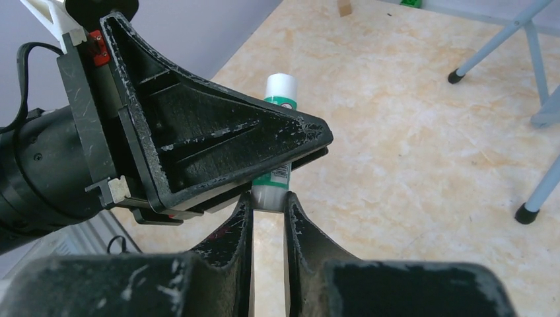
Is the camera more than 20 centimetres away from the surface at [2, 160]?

no

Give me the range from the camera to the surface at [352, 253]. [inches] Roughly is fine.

Roughly 16 inches from the viewpoint.

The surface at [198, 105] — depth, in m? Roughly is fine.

The depth is 0.14 metres.

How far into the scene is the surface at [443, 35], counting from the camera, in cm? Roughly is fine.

I'd estimate 52 centimetres.

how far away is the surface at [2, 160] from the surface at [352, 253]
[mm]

388 millimetres or so.

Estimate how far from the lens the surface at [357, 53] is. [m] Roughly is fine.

Around 0.57 metres.

